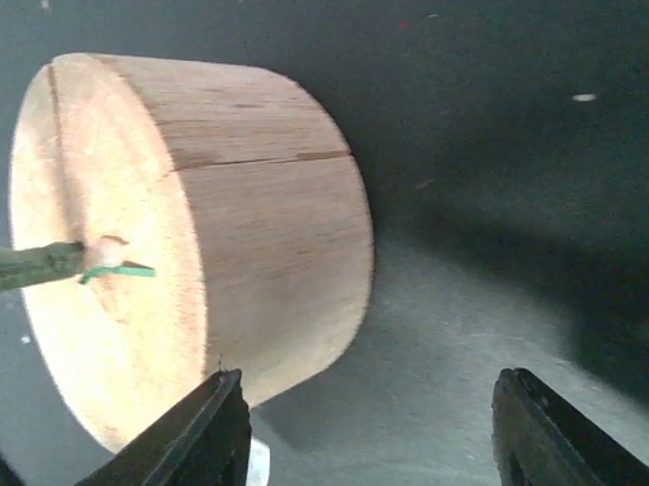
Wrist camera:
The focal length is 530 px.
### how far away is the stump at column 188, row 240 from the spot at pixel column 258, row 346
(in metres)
The direct distance between the spot at pixel column 258, row 346 and the stump at column 188, row 240 works out to 0.027 metres.

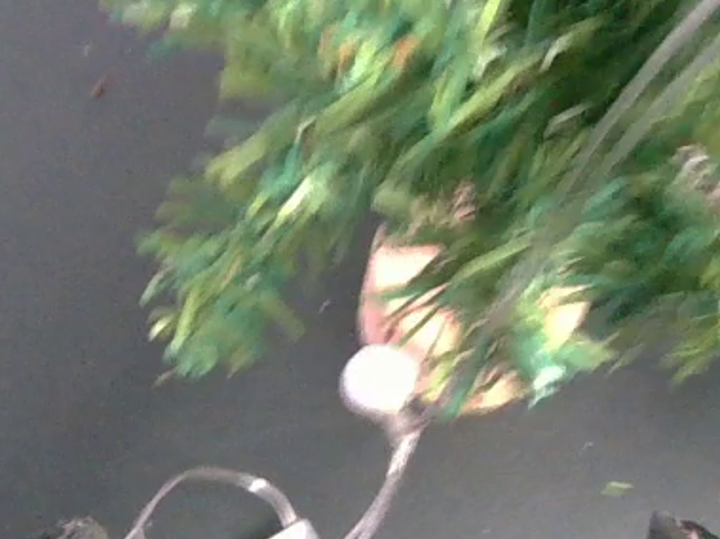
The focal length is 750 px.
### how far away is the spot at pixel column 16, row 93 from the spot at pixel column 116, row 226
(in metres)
The direct distance between the spot at pixel column 116, row 226 and the spot at pixel column 16, row 93 works out to 0.105 metres.

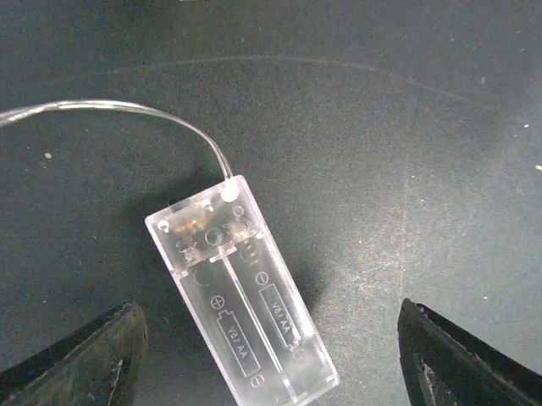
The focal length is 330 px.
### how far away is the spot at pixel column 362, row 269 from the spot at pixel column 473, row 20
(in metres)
The direct distance between the spot at pixel column 473, row 20 and the spot at pixel column 362, row 269 works out to 0.117 metres.

